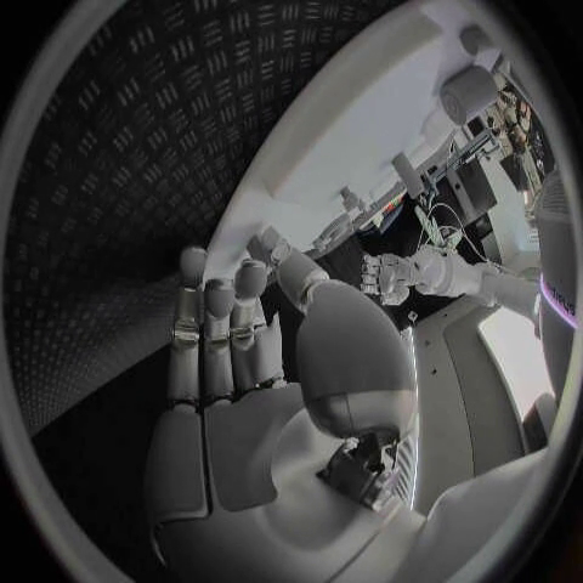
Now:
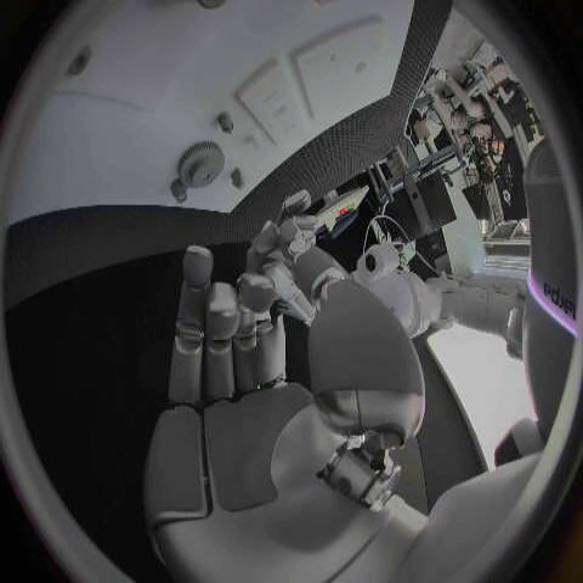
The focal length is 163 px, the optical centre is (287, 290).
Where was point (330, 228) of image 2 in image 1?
[378, 224]
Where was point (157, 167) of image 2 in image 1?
[313, 235]
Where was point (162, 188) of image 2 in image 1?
[306, 244]
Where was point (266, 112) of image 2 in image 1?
[377, 192]
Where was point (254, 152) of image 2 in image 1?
[358, 208]
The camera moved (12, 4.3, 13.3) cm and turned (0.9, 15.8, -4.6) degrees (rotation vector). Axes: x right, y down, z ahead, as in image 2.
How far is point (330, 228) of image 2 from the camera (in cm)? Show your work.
Match in image 1: (378, 224)
Lens distortion: too large to triangulate
Depth by eye ~ 180.9 cm
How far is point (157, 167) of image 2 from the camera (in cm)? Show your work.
Match in image 1: (313, 235)
Lens distortion: too large to triangulate
Depth by eye ~ 12.6 cm
